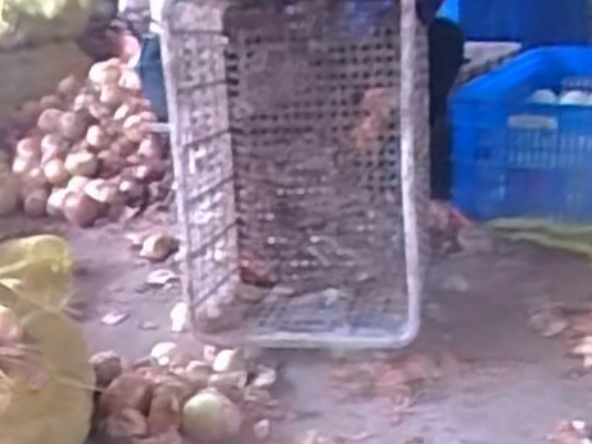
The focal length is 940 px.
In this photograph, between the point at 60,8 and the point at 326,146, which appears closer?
the point at 326,146

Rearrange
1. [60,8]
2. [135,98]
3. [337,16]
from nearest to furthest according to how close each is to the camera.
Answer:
1. [337,16]
2. [135,98]
3. [60,8]

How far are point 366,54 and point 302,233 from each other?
321 mm

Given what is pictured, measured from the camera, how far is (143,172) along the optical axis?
7.132 ft

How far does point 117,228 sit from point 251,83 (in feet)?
1.784

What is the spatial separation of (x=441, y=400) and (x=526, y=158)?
24.93 inches

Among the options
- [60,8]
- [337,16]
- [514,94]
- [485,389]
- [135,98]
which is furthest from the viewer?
[60,8]

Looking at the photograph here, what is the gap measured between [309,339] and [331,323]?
53 millimetres

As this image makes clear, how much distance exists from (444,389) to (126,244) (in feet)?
2.721

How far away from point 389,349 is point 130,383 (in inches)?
14.83

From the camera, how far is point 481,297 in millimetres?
1538

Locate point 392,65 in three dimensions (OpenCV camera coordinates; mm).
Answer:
(152, -246, 1510)

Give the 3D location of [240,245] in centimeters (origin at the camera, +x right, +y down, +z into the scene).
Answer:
(-9.8, 4.2, 166.4)

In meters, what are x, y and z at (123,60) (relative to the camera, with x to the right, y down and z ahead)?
(-0.454, -0.422, 2.481)

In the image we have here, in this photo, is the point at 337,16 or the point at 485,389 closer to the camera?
the point at 485,389

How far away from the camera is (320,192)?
5.271 feet

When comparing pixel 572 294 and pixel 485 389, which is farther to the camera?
pixel 572 294

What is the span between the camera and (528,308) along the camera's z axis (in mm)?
1447

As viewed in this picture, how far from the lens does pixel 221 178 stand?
60.44 inches

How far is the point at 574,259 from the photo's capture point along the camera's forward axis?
62.76 inches

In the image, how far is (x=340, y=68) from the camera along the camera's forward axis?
155.7cm

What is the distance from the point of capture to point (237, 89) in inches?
62.99

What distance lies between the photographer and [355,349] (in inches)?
53.92
